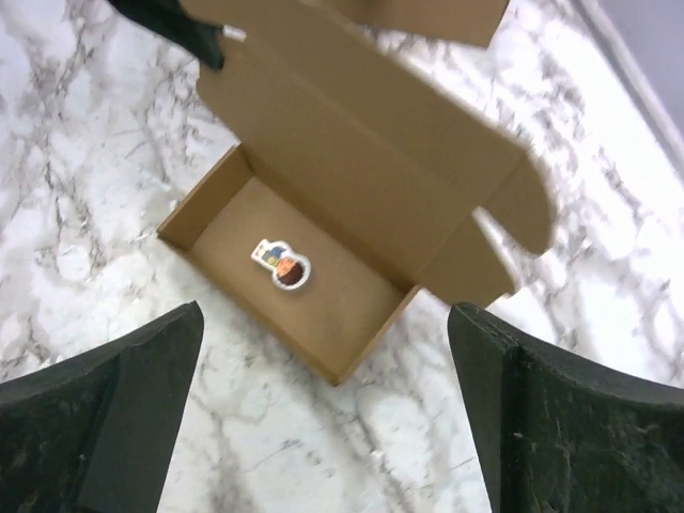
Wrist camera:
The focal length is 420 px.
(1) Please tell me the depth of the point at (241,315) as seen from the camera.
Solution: 348 mm
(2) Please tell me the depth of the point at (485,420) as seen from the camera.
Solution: 115 mm
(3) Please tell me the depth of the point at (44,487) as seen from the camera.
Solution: 70 mm
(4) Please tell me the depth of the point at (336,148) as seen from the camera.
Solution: 261 mm
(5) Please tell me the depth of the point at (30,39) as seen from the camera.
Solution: 450 mm
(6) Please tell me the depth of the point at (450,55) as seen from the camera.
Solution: 498 mm
